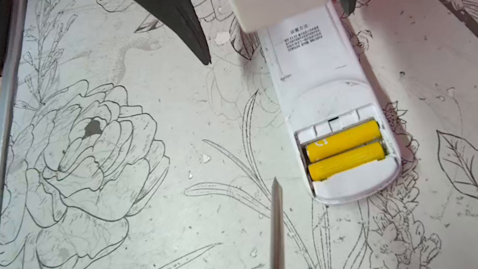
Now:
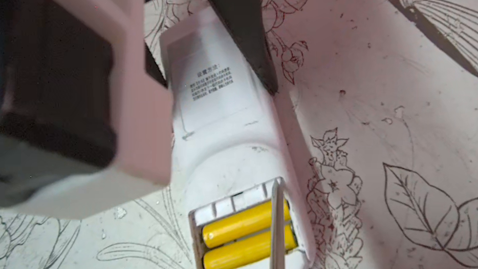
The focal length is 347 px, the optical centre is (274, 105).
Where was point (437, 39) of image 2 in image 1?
out of view
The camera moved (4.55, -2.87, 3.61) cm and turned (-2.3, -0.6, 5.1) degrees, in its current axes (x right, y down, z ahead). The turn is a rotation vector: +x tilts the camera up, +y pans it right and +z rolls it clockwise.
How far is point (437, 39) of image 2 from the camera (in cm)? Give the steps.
In image 1: out of view, so can't triangulate
Depth by eye ~ 18.0 cm
